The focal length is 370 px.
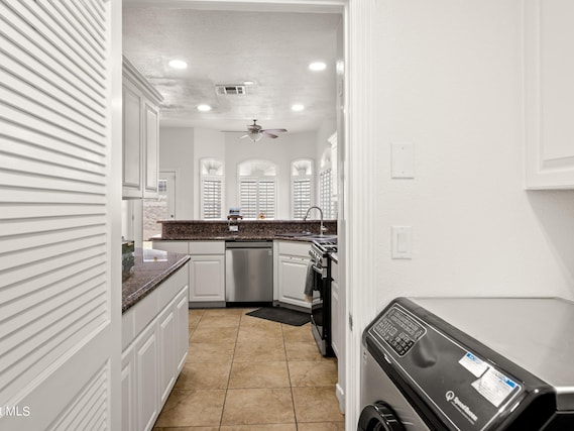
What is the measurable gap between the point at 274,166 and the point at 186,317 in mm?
5927

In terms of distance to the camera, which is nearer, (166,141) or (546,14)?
(546,14)

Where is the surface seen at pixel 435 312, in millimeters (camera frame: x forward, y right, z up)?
(1128, 454, -297)

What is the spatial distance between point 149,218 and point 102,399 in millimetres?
7600

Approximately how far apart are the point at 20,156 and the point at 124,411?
4.07ft

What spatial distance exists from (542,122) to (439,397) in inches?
37.9

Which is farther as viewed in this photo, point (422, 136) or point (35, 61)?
point (422, 136)

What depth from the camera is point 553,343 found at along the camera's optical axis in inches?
34.4

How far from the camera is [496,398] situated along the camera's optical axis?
2.28 feet

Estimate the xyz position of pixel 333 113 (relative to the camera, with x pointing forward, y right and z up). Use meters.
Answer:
(6.17, 0.78, 1.72)

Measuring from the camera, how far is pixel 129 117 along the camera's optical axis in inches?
89.0

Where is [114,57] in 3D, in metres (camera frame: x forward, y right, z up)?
(1.14, -0.54, 0.50)

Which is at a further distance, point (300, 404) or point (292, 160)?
point (292, 160)

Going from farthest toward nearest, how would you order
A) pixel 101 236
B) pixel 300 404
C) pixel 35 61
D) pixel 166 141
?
pixel 166 141, pixel 300 404, pixel 101 236, pixel 35 61

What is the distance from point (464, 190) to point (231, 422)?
1847 millimetres

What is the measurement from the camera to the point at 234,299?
475 cm

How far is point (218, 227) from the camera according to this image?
16.8 ft

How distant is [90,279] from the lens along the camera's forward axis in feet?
3.23

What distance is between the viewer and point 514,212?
1332mm

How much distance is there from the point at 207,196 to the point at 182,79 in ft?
12.0

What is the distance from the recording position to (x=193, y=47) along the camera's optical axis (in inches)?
138

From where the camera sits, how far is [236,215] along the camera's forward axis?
5.33 m

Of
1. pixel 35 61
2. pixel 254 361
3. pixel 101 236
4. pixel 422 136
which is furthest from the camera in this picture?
pixel 254 361
